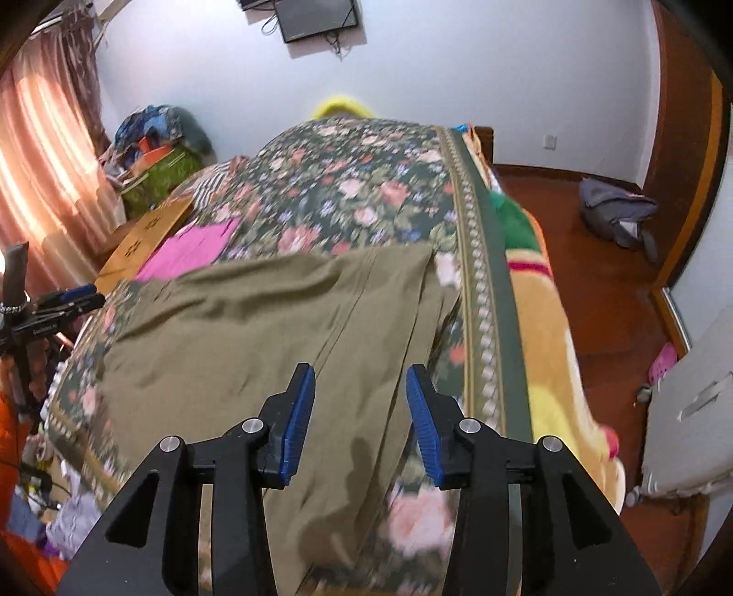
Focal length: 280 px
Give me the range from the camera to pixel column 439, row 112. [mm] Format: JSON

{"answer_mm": 1250}

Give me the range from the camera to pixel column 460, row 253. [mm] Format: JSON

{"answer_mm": 348}

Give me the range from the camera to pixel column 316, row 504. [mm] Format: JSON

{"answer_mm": 142}

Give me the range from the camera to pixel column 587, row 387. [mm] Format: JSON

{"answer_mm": 652}

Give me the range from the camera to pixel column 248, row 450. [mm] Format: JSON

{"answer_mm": 66}

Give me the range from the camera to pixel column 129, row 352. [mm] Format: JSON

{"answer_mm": 241}

